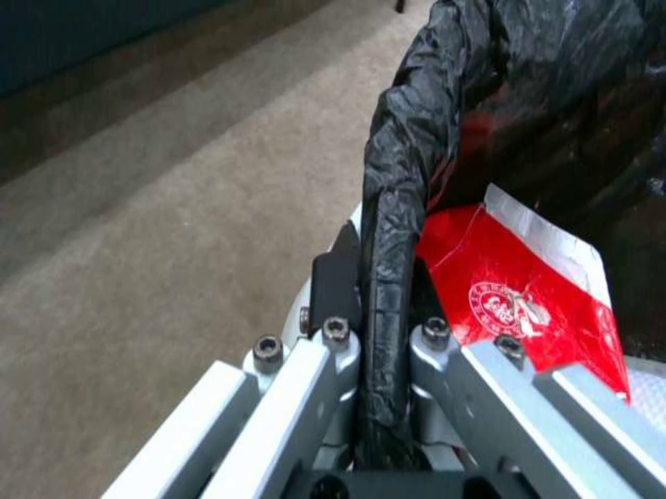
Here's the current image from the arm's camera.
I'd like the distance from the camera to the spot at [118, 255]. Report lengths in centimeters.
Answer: Around 48.5 cm
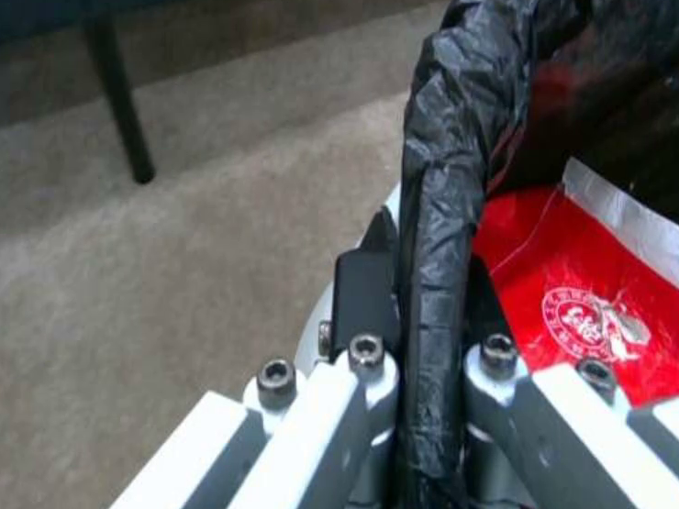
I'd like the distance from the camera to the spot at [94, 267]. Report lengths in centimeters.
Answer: Around 48.7 cm
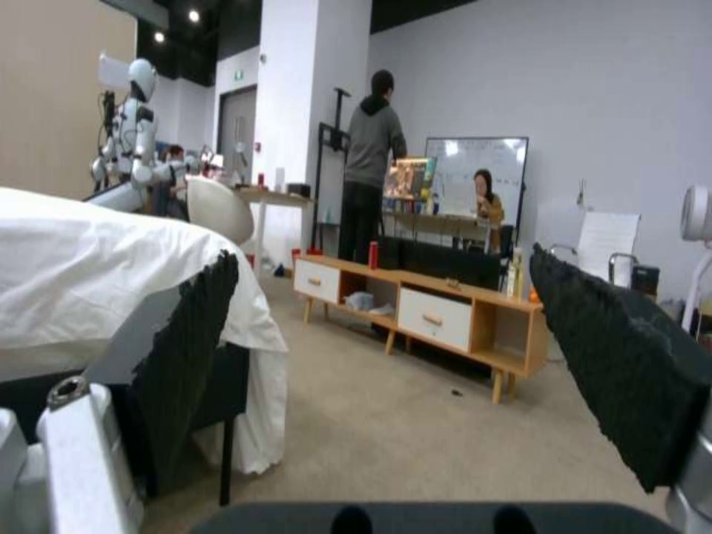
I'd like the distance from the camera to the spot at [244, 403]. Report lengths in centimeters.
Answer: Around 91.1 cm
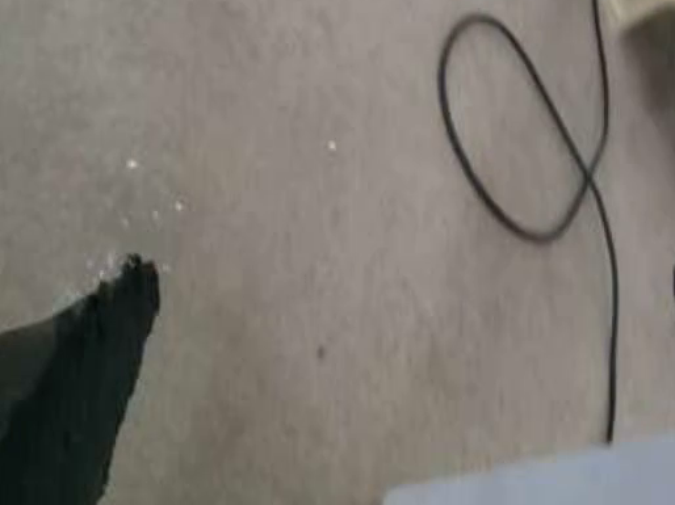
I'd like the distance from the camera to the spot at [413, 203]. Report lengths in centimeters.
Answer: Around 54.6 cm
